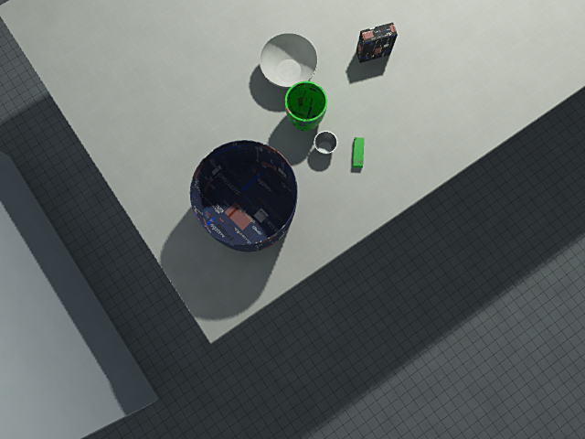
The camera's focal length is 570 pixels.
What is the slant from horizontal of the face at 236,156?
87 degrees.
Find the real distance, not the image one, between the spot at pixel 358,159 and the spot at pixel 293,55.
10.9 inches.
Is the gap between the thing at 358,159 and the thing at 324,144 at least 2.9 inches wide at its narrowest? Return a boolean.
False
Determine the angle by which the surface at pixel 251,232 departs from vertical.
90 degrees.
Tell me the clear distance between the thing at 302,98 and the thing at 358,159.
3.1 inches.
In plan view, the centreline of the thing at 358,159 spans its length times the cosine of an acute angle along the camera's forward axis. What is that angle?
3 degrees.
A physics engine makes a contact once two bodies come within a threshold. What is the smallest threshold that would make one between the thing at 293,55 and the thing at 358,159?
6.0 inches.
